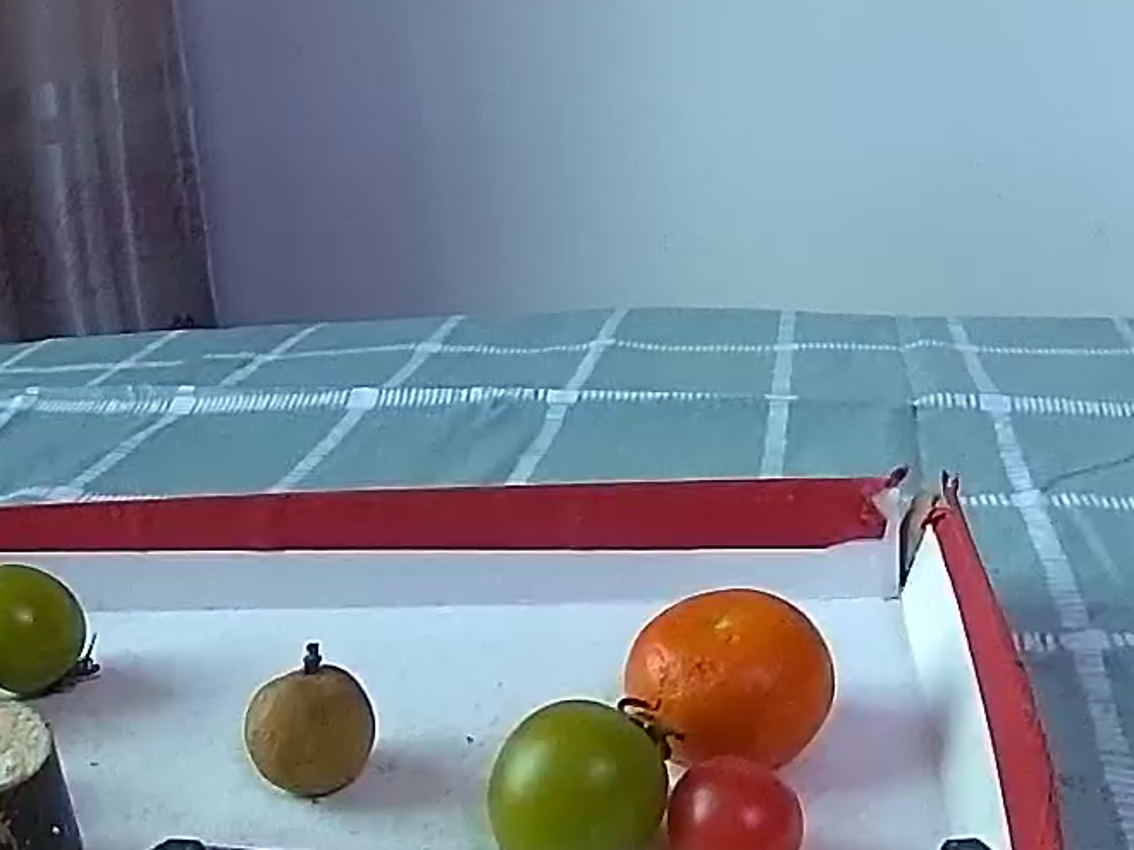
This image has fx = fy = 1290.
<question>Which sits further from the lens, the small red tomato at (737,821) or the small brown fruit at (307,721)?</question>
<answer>The small brown fruit</answer>
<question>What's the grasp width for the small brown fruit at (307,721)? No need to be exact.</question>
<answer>3 cm</answer>
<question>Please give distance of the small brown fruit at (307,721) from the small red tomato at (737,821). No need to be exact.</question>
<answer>10 cm</answer>
